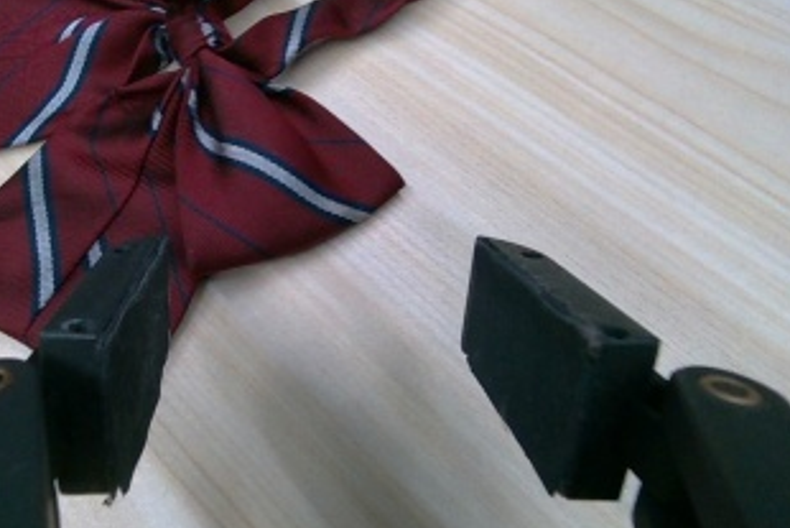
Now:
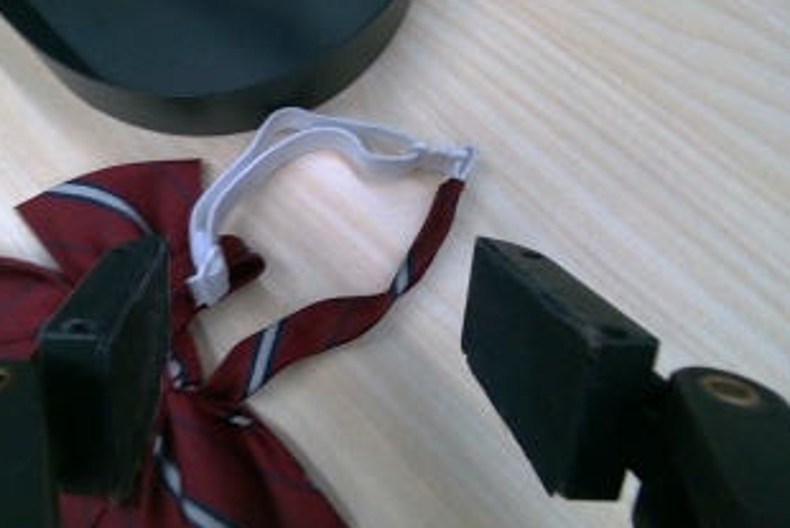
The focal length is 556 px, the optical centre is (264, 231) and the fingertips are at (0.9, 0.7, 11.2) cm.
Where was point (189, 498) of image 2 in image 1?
[234, 141]
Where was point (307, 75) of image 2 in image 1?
out of view
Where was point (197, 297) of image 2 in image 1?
out of view
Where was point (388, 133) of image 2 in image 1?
out of view
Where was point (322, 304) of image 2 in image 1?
out of view
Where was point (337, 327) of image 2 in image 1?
[368, 15]
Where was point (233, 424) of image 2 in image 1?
[270, 89]
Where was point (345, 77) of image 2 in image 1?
out of view
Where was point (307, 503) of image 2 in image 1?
[356, 157]
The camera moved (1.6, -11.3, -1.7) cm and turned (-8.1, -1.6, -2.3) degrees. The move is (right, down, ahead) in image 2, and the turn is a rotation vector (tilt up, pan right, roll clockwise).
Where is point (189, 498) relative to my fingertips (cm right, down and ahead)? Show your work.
Same point in image 1: (234, 141)
Lens distortion: small
Corrected for the turn = (234, 141) rotated by (8.1, 1.6, 2.3) degrees = (254, 57)
Disparity in y = 57 − 498 = -441 px
Pixels from centre = 57 − 231 = -174 px
Depth = (focal length × move down − pixels from centre × move ahead) ÷ disparity = (556 × (-11.3) − (-174) × (-1.7)) ÷ (-441) = (-6282.8 − 295.8) ÷ (-441) = -6578.6 ÷ (-441) = 14.9 cm
Right of the camera = (x − centre x) × depth ÷ focal length = (189 − 264) × 14.9 ÷ 556 = -2.0 cm
Down from the camera = (y − centre y) × depth ÷ focal length = (498 − 231) × 14.9 ÷ 556 = 7.2 cm
Offset = (right, down, depth) − fingertips = (-2.0, 7.2, 14.9) − (0.9, 0.7, 11.2) = (-2.9, 6.5, 3.7) cm
Between the fingers? no
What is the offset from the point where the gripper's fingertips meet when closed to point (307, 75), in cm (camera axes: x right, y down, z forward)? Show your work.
Same point in image 1: out of view, so can't triangulate
Depth ≈ 16.8 cm
Right of the camera = (x − centre x) × depth ÷ focal length = (307 − 264) × 16.8 ÷ 556 = 1.3 cm
Down from the camera = (y − centre y) × depth ÷ focal length = (75 − 231) × 16.8 ÷ 556 = -4.7 cm
Offset = (right, down, depth) − fingertips = (1.3, -4.7, 16.8) − (0.9, 0.7, 11.2) = (0.4, -5.4, 5.6) cm
Between the fingers? no
